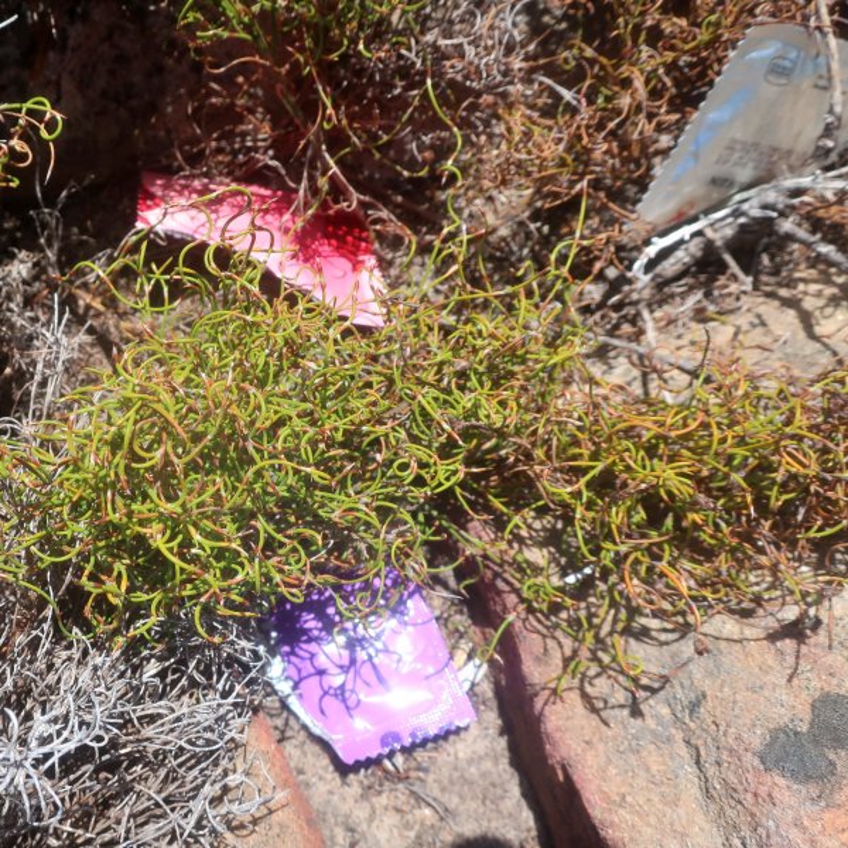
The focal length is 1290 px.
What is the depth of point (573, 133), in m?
0.327
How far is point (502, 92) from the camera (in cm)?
33.4
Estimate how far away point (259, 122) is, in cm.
33.1
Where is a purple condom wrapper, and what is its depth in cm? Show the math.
Position in the image: (368, 673)
Edge pixels: (272, 631), (475, 718)
Size in the image = √((475 - 272)² + (718 - 631)²) = 221 px
Actual size ≈ 5.5 cm
Distance = focal length · actual size / size in the image = 1290 · 5.5 / 221 = 32.1 cm
